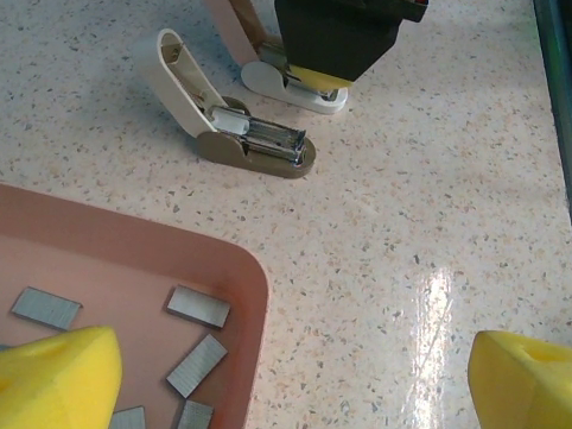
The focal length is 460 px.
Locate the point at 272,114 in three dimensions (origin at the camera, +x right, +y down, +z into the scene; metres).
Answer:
(-0.008, -0.061, 0.279)

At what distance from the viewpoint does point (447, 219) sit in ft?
0.868

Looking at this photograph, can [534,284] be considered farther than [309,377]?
Yes

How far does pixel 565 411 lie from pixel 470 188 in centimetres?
23.0

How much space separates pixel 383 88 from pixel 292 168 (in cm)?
9.9

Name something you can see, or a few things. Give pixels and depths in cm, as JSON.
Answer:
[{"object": "grey-based stapler", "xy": [258, 145], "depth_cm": 24.9}, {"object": "white stapler", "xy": [265, 79], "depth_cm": 27.6}]

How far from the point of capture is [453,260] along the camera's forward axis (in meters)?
0.253

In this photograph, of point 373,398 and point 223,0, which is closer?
point 373,398

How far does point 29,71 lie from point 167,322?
0.172 m

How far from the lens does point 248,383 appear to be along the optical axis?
0.569ft

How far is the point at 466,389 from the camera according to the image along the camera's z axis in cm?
22.2

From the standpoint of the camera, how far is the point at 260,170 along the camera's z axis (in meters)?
0.255

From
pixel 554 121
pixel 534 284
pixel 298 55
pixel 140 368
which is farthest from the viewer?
pixel 554 121

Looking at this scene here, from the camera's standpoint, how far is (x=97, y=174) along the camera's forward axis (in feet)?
0.795

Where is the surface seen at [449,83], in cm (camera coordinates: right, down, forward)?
(11.4, -9.1, 31.6)

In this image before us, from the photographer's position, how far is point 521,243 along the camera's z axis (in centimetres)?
26.6

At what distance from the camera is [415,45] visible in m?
0.329

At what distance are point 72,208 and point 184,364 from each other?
80 millimetres
